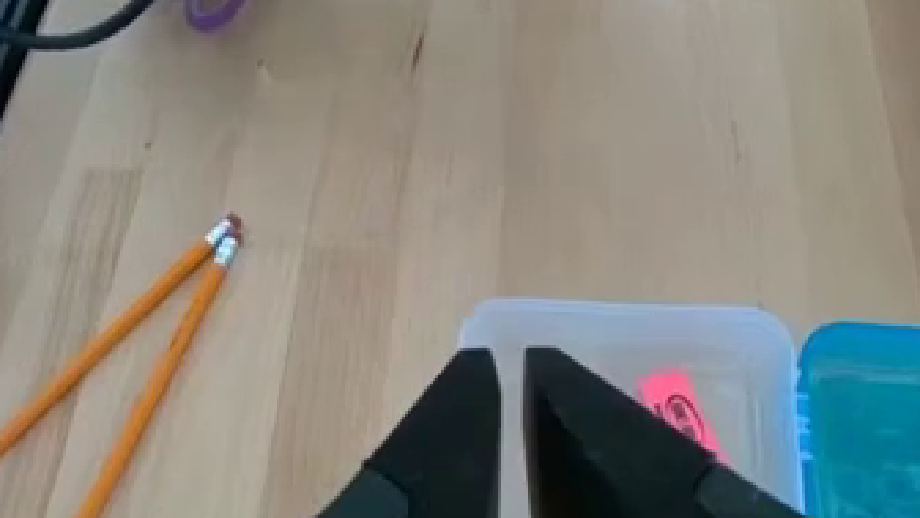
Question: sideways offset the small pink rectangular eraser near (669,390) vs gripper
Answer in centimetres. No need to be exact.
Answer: 9 centimetres right, roughly.

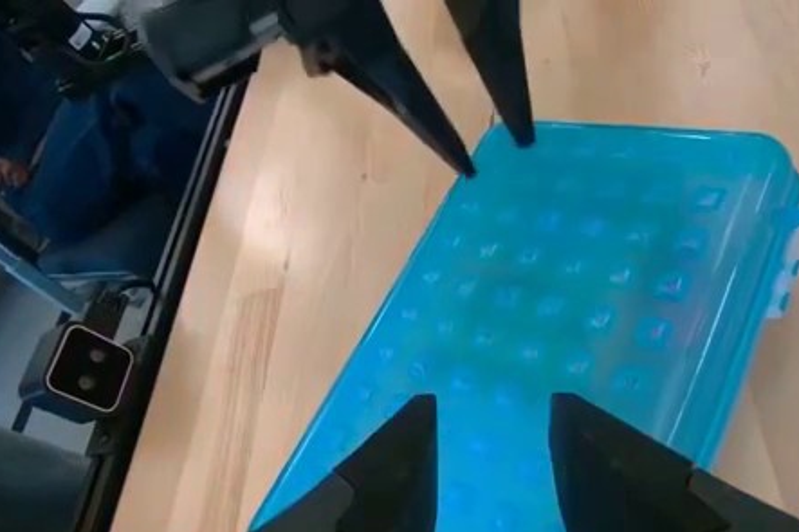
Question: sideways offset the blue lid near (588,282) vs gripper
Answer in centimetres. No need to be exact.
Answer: 3 centimetres right, roughly.

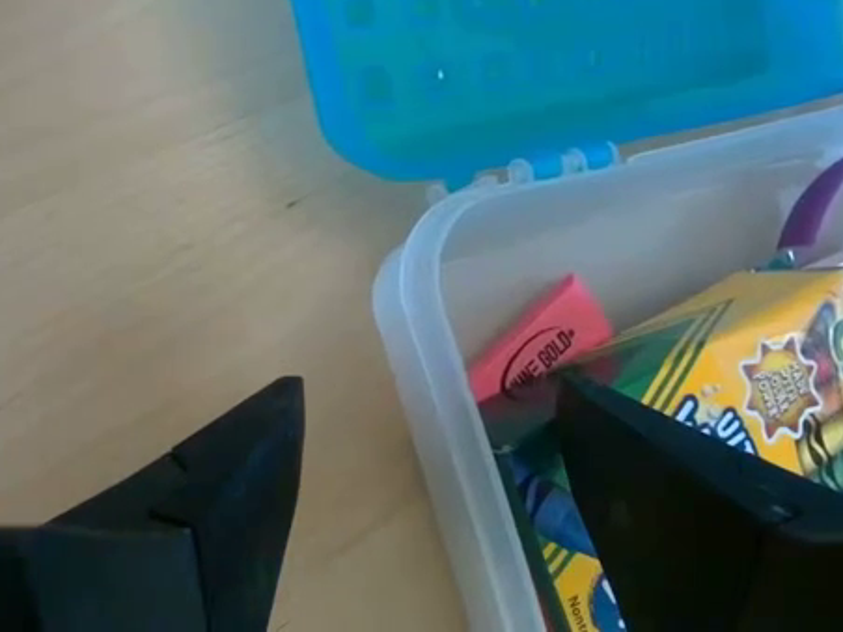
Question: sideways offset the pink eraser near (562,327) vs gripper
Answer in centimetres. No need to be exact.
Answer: 3 centimetres right, roughly.

